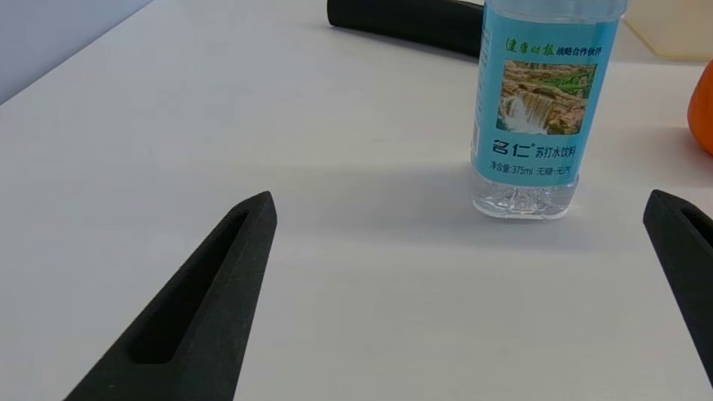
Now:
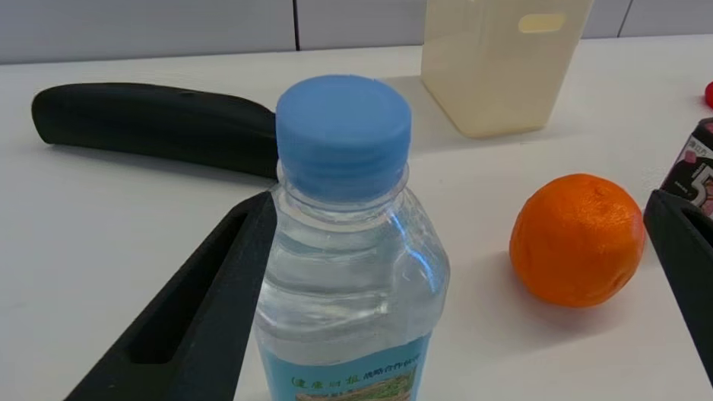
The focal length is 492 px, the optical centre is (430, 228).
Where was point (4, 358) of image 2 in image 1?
[296, 115]
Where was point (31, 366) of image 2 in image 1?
[311, 121]
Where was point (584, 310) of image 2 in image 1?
out of view
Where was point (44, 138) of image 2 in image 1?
[330, 21]
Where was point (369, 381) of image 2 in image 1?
[559, 60]
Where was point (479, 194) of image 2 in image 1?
[665, 92]
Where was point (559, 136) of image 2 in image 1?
out of view
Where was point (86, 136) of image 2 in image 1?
[359, 17]
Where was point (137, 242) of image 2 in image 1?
[383, 78]
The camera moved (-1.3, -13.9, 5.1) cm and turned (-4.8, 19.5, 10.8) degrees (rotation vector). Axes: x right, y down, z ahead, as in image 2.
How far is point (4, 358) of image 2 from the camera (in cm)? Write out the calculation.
Same point in image 1: (296, 115)
Lens distortion: small
Corrected for the turn = (296, 115) rotated by (4.8, -19.5, -10.8) degrees = (54, 96)
Shift in y = 96 - 358 = -262 px
Pixels from centre = 96 - 228 = -132 px
Depth = (focal length × move down - pixels from centre × move ahead) / shift = (492 × (-13.9) - (-132) × 5.1) / (-262) = (-6838.8 - (-673.2)) / (-262) = -6165.6 / (-262) = 23.5 cm
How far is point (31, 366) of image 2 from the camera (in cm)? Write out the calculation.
Same point in image 1: (311, 121)
Lens distortion: small
Corrected for the turn = (311, 121) rotated by (4.8, -19.5, -10.8) degrees = (77, 102)
Shift in y = 102 - 366 = -264 px
Pixels from centre = 102 - 228 = -126 px
Depth = (focal length × move down - pixels from centre × move ahead) / shift = (492 × (-13.9) - (-126) × 5.1) / (-264) = (-6838.8 - (-642.6)) / (-264) = -6196.2 / (-264) = 23.5 cm
